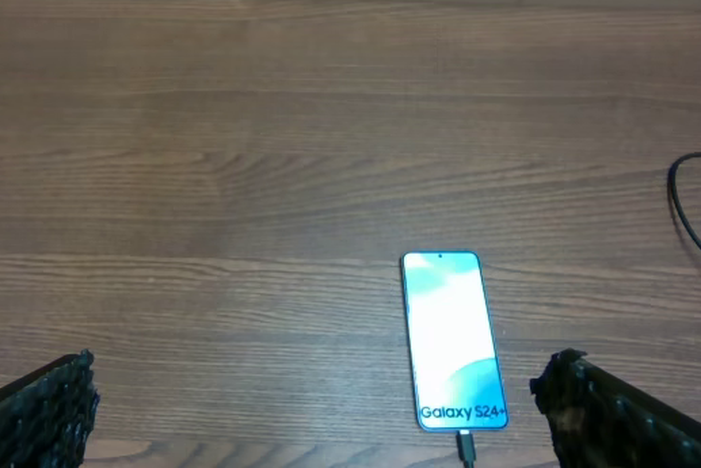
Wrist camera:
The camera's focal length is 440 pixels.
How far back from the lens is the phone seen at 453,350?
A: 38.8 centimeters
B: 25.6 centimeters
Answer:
A
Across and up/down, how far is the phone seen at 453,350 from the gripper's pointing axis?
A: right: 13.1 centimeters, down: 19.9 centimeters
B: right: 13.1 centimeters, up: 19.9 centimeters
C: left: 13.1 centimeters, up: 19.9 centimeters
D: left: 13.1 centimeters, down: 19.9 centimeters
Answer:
A
